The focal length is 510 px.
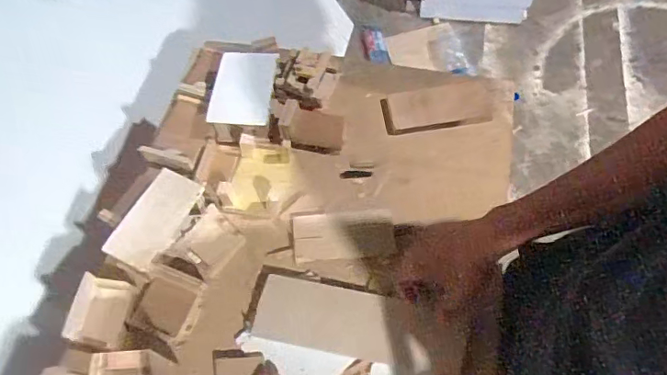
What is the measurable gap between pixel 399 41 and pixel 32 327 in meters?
1.41

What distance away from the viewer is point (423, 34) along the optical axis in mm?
1814

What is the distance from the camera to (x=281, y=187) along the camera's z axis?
28.64 inches

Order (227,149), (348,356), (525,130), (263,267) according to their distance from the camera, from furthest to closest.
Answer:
(525,130)
(227,149)
(263,267)
(348,356)

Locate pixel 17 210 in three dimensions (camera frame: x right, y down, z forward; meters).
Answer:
(-1.025, 0.073, 1.661)

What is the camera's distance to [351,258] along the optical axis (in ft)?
2.23

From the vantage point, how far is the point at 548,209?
502mm

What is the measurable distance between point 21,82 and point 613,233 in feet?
5.38

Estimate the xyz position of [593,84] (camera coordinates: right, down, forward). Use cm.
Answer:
(86.5, -34.3, 169.9)

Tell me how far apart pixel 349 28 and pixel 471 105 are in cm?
129.3

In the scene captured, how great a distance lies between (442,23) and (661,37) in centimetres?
74.7

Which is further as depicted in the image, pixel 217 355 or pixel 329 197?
pixel 329 197

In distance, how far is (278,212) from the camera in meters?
0.71

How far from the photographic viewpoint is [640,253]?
445 mm

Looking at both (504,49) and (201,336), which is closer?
(201,336)

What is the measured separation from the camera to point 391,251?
2.223 ft

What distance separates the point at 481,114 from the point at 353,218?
0.877 ft

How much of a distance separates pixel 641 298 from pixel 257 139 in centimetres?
51.2

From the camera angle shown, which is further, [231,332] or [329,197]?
[329,197]

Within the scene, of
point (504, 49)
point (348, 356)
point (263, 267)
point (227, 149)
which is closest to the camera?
point (348, 356)

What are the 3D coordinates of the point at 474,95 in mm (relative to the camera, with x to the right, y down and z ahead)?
(219, -143, 795)

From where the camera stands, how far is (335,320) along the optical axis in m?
0.63

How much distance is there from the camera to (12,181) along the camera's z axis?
1.64 metres
